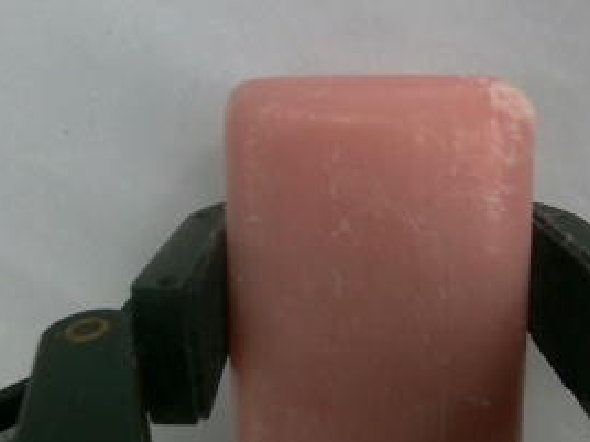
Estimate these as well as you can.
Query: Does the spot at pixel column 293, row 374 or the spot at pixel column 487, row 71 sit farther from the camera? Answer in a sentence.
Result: Of the spot at pixel column 293, row 374 and the spot at pixel column 487, row 71, the one farther from the camera is the spot at pixel column 487, row 71.
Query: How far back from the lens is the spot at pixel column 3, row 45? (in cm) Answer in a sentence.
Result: From where the picture was taken, the spot at pixel column 3, row 45 is about 10.7 cm away.
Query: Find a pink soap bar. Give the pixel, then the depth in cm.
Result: column 379, row 278, 7.2 cm
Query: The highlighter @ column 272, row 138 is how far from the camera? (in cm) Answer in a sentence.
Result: This image doesn't seem to have a highlighter in it.
